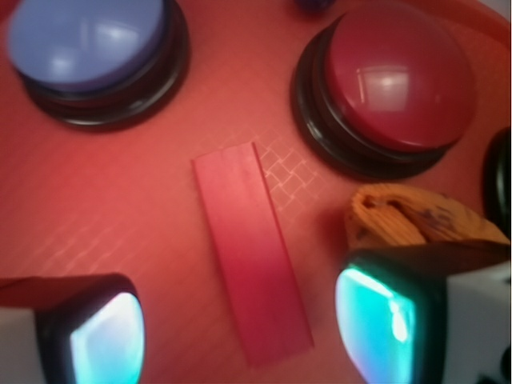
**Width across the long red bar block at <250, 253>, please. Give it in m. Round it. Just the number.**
0.03

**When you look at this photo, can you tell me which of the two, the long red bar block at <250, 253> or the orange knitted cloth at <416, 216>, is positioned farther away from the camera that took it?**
long red bar block

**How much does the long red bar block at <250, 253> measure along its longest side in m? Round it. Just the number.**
0.09

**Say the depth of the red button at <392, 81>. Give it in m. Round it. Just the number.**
0.10

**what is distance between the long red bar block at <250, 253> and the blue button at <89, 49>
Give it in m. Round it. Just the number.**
0.11

